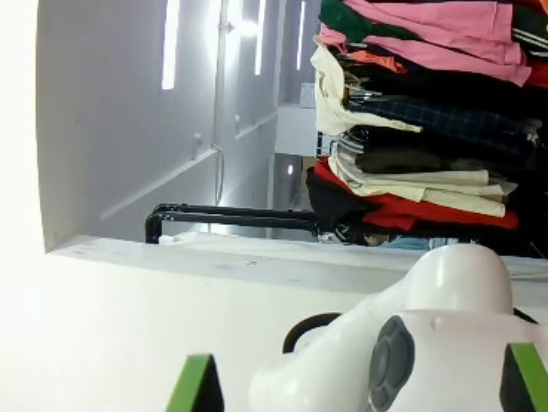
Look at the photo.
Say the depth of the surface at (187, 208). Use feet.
7.3
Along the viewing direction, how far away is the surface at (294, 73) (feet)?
18.9
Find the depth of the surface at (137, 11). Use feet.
8.7
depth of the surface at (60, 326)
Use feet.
7.0
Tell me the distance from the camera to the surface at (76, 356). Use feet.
7.0
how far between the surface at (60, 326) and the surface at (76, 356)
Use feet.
0.5
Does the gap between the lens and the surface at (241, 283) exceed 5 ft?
Yes.
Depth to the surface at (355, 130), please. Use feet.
6.1
